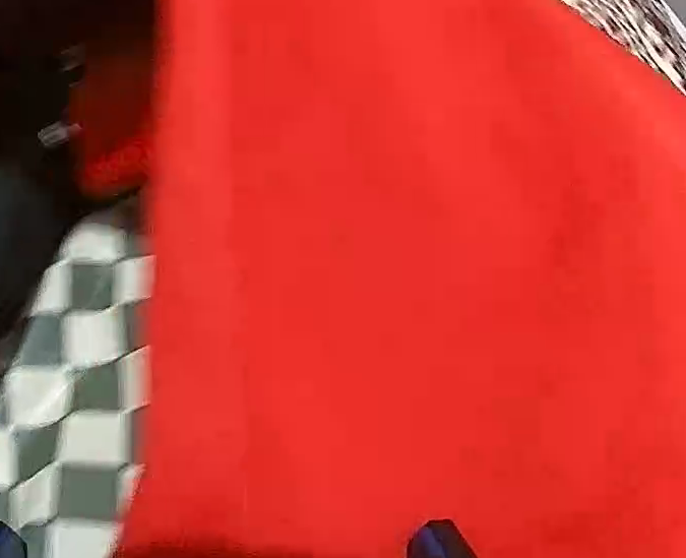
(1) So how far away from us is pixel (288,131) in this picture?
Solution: Around 5.3 in.
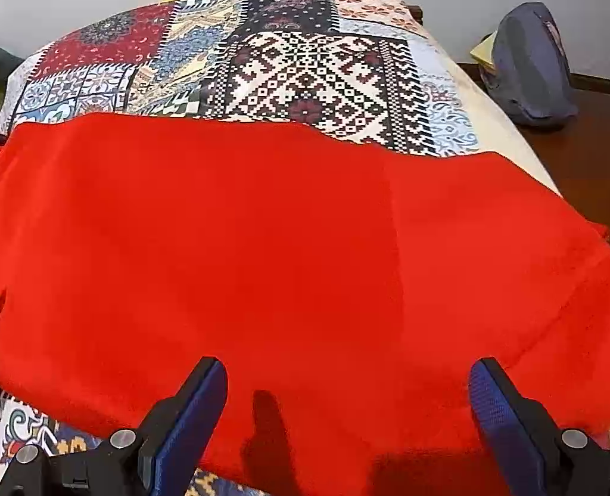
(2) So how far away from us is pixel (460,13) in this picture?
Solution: Around 41.9 in.
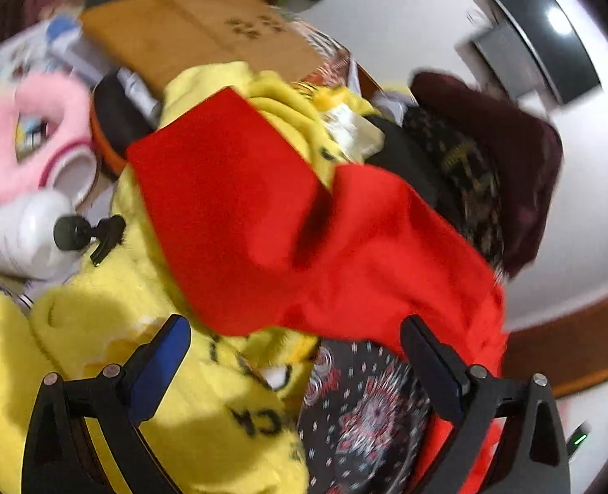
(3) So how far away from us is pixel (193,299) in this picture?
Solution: Around 4.6 in.
